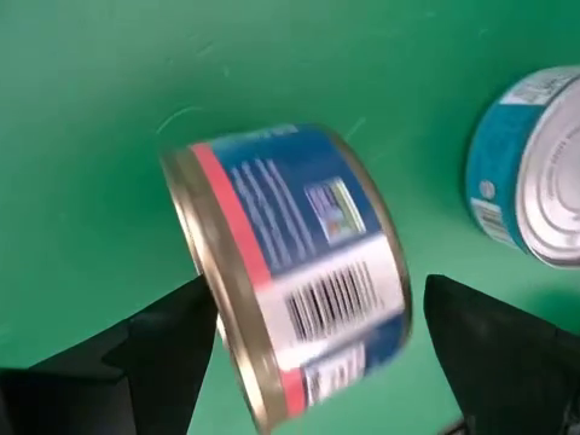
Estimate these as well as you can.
### If you measured the tin at (296, 251) with a tape, what would you get along its longest side?
6.8 cm

